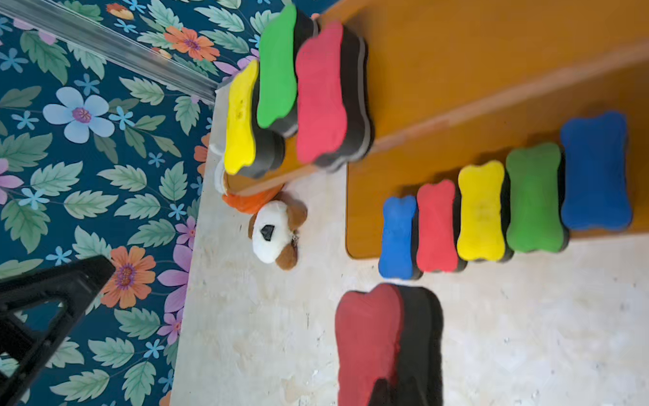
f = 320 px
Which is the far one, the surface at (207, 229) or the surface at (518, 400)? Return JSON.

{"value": "surface at (207, 229)"}

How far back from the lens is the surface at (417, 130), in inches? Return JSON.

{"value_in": 5.8}

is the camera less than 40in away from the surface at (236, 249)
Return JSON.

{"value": true}

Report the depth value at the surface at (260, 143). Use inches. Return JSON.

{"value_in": 8.5}

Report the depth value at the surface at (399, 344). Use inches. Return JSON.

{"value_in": 3.4}

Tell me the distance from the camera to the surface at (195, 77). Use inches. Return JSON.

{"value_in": 30.4}

